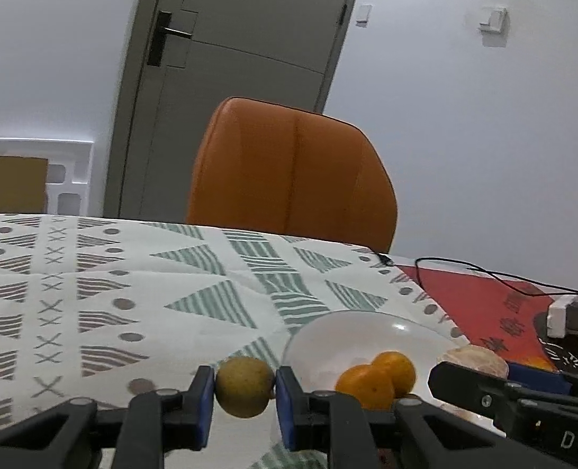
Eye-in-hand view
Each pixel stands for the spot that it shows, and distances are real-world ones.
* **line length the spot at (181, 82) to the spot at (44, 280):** 139 centimeters
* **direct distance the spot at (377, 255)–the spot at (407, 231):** 74 centimeters
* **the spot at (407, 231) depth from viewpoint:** 126 centimeters
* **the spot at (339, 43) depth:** 166 centimeters
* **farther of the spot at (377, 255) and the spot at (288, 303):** the spot at (377, 255)
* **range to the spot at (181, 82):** 149 centimeters
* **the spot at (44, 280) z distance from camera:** 30 centimeters
